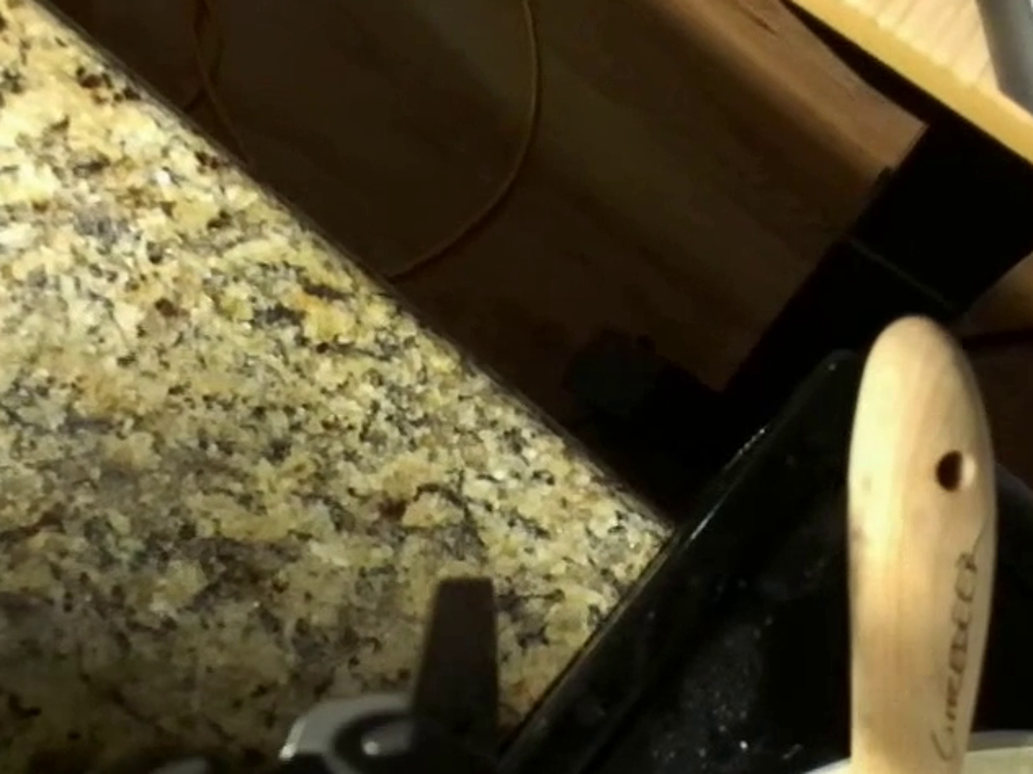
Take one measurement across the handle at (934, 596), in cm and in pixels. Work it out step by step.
Actual size ≈ 2.2 cm
Endpoints: (850, 596), (991, 596)
Size in the image = 991 - 850 = 141 px
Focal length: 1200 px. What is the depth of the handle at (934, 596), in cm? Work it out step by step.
Distance = focal length · actual size / size in the image = 1200 · 2.2 / 141 = 18.7 cm
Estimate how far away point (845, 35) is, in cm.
41.5
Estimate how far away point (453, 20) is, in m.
1.33
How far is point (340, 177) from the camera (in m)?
1.29
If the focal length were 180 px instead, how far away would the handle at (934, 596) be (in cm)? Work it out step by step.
Distance = focal length · actual size / size in the image = 180 · 2.2 / 141 = 2.8 cm
